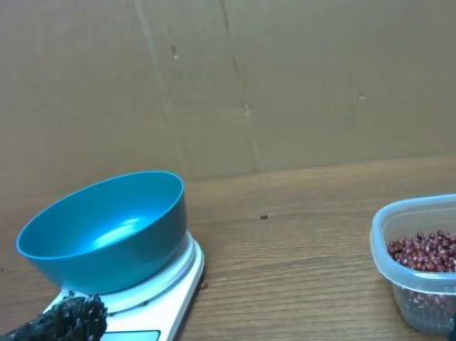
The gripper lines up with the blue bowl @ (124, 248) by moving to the left.
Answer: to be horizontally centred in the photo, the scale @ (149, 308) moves right.
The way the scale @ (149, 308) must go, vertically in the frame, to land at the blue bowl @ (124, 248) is up.
